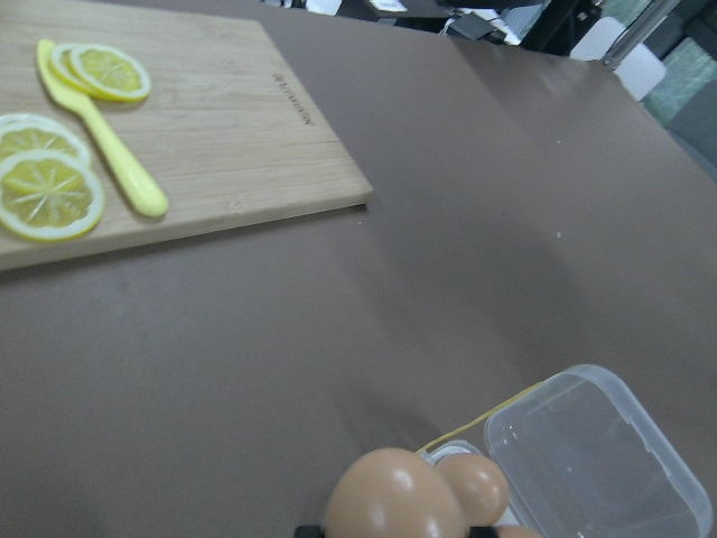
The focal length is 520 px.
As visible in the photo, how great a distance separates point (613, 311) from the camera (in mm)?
590

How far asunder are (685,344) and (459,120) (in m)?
0.393

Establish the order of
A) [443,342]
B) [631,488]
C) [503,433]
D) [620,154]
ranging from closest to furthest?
[631,488] < [503,433] < [443,342] < [620,154]

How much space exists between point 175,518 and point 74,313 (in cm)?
12.9

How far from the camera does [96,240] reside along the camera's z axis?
12.50 inches

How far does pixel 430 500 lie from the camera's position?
0.148 meters

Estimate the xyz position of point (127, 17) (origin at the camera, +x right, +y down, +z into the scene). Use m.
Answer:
(-0.203, -0.223, 0.454)

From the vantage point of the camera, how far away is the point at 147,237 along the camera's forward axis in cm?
34.1

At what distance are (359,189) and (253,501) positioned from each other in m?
0.277

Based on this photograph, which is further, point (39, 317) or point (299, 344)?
point (299, 344)

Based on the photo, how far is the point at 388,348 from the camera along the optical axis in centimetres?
39.8

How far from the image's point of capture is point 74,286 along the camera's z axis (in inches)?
12.15

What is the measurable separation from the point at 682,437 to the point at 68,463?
53.3 cm

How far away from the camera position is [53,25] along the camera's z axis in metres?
0.405

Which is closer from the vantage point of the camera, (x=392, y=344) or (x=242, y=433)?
(x=242, y=433)

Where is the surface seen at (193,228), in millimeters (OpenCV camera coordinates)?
(-115, -31, 362)

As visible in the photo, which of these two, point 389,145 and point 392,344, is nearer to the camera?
point 392,344

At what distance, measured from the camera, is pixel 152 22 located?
467mm

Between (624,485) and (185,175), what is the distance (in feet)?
1.109

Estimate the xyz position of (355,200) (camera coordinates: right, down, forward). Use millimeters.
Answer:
(-3, -65, 469)

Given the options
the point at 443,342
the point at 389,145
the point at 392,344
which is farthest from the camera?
the point at 389,145

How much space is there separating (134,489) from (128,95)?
0.907ft

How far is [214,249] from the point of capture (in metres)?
0.374
